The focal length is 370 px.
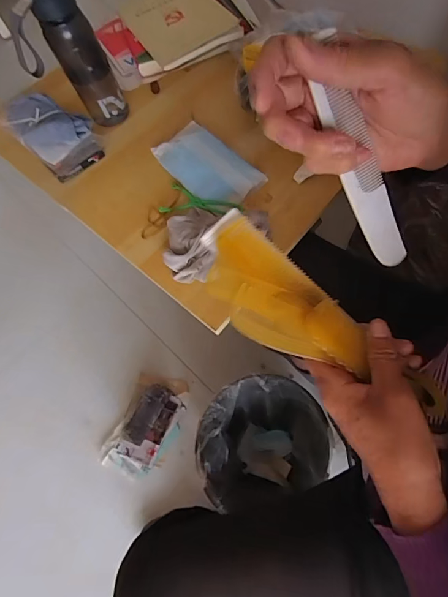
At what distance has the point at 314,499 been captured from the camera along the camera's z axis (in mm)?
551

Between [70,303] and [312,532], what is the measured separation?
0.889m

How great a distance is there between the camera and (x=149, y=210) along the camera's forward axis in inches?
23.51

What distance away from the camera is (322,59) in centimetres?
16.9

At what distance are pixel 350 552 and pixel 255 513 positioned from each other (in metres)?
0.128

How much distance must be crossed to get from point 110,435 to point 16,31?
34.18 inches

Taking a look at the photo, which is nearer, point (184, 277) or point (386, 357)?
point (386, 357)

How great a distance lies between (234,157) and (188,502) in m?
0.796

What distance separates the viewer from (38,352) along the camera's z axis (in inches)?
42.72

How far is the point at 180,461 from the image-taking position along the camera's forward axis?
977 mm

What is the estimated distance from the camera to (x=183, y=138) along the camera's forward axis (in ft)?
2.043

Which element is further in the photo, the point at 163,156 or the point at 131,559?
the point at 163,156

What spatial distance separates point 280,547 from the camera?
0.492 meters

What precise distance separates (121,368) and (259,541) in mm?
672

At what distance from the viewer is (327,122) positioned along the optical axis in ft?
0.668

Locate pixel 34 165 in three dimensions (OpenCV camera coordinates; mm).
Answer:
(-321, -233, 641)

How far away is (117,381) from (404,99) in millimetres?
1010

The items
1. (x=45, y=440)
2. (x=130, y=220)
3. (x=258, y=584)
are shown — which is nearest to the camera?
(x=258, y=584)

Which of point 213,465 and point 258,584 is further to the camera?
point 213,465

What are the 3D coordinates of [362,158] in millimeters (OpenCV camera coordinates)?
(84, -85, 206)

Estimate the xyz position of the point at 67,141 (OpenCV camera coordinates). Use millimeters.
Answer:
(-266, -275, 633)

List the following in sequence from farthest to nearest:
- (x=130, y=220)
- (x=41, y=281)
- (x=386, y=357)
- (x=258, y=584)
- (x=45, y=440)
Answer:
1. (x=41, y=281)
2. (x=45, y=440)
3. (x=130, y=220)
4. (x=258, y=584)
5. (x=386, y=357)

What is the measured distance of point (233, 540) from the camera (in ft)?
1.657
